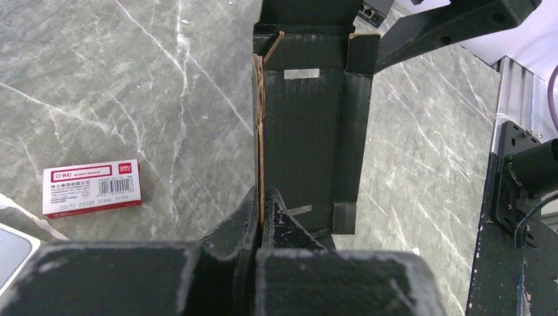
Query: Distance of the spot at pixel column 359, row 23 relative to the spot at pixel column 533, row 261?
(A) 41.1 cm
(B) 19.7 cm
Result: (A)
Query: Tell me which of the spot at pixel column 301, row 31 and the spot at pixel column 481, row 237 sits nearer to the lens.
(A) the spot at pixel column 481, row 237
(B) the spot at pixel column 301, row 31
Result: (B)
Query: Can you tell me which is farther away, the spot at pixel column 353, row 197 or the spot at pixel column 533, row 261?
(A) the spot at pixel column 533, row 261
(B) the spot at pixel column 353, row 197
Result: (A)
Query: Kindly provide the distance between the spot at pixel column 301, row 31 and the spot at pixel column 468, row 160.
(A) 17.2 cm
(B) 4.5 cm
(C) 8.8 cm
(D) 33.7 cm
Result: (D)
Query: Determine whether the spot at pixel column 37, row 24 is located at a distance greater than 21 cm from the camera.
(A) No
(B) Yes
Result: (B)
